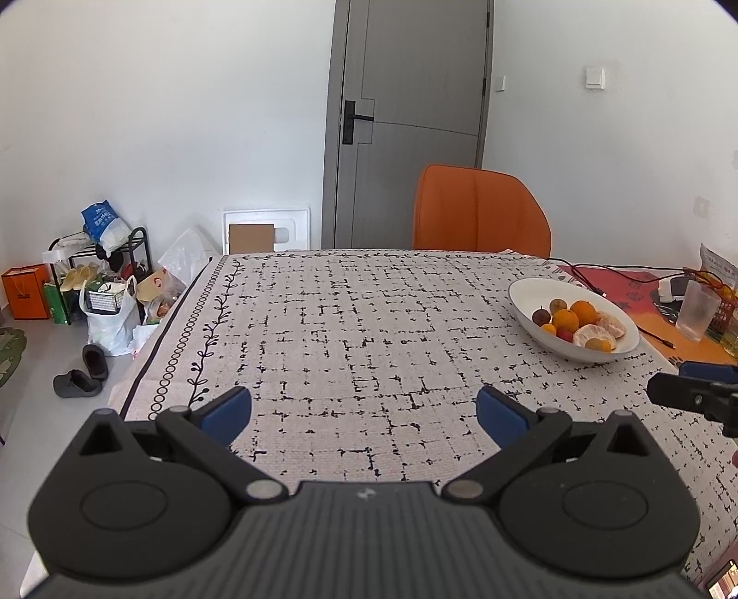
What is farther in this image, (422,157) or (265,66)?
(422,157)

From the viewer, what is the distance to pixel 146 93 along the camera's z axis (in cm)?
124.0

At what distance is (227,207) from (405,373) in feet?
5.364

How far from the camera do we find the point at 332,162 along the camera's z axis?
1.644 metres

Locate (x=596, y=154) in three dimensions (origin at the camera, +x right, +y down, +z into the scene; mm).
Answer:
(841, -557, 952)

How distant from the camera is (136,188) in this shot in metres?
1.474

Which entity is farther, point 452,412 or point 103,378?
point 103,378

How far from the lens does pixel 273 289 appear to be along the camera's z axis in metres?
0.475

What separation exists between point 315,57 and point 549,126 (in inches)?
45.35

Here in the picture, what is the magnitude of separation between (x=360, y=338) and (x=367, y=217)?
5.010 feet

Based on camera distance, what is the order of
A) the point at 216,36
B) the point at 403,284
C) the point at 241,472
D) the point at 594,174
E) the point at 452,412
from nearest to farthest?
the point at 241,472 < the point at 452,412 < the point at 403,284 < the point at 594,174 < the point at 216,36

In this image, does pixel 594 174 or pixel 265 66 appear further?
pixel 265 66

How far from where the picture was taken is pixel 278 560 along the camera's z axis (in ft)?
0.133

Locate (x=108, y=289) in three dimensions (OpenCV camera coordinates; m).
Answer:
(-1.227, -0.086, 1.302)

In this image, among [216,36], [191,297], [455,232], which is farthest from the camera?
[216,36]

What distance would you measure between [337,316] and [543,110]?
1422mm

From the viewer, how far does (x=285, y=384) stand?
1.005 ft

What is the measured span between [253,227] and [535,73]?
5.251 feet

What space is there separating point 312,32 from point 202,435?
186.1 centimetres

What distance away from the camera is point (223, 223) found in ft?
5.506

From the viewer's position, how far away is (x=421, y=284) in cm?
51.4

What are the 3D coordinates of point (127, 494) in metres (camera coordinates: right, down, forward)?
(-0.046, 0.036, 0.047)

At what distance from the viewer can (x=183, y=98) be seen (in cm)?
131.5
